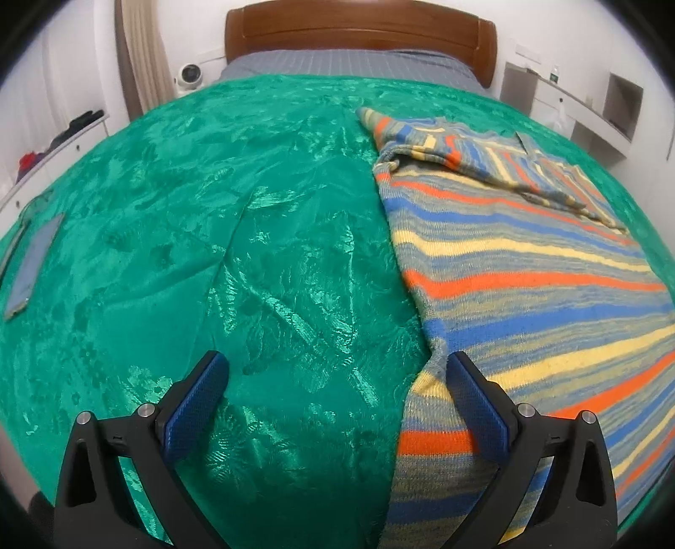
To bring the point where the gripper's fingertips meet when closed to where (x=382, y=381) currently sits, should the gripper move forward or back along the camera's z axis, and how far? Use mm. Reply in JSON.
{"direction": "back", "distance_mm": 30}

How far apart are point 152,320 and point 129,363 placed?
28mm

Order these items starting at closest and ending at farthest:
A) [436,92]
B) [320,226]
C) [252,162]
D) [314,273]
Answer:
[314,273] → [320,226] → [252,162] → [436,92]

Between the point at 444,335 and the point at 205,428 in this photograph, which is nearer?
the point at 205,428

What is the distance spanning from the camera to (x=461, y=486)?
6.7 cm

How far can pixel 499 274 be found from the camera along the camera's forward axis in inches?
5.17

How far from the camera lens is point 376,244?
147mm

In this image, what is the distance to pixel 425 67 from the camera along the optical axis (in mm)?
949

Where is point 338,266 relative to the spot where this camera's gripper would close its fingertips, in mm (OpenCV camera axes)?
(2, -42, 6)

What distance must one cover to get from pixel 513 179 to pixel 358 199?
0.17m

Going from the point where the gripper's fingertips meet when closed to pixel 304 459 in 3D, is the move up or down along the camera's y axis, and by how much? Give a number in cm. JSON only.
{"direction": "down", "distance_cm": 3.1}

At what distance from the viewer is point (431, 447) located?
0.08 meters

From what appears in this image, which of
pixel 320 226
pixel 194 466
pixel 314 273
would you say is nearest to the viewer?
pixel 194 466

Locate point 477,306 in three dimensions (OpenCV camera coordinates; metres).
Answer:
(0.073, 0.013, 0.119)

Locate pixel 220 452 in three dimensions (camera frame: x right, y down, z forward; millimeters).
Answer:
(-44, 67, 79)

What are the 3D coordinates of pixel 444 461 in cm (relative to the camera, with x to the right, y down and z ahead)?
(4.1, 6.7, 7.4)

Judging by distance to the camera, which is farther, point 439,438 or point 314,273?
point 314,273

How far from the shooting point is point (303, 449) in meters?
0.08

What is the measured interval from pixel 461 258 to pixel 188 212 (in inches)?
7.52

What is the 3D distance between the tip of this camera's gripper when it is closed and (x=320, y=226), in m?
0.07

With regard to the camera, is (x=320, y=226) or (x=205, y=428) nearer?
(x=205, y=428)

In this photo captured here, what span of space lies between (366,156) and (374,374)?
0.627ft

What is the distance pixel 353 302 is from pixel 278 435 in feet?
0.23

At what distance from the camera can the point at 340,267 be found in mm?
136

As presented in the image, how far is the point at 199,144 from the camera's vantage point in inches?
10.53

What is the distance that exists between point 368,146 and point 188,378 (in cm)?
24.6

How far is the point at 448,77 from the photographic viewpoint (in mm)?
901
